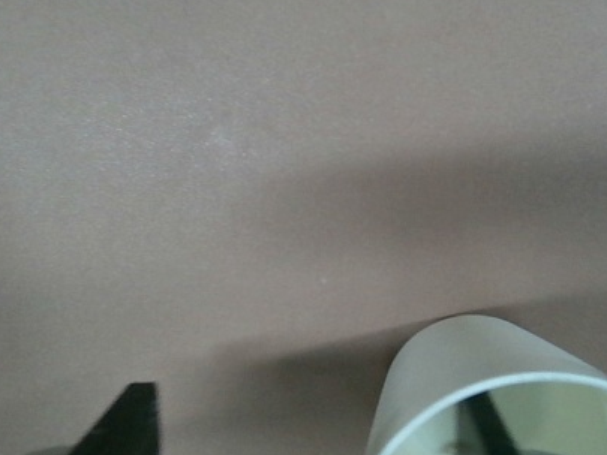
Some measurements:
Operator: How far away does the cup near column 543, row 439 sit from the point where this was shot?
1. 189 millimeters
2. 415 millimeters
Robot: 1.
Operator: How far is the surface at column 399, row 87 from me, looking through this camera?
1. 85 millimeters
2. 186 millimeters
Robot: 2.
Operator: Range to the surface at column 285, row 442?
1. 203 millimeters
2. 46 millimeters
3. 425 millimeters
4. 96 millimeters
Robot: 1.
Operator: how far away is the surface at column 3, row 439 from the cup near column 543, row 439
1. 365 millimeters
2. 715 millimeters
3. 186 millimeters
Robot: 3.
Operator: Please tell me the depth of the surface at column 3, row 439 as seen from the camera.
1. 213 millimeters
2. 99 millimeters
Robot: 1.
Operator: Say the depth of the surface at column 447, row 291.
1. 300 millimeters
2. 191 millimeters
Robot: 2.
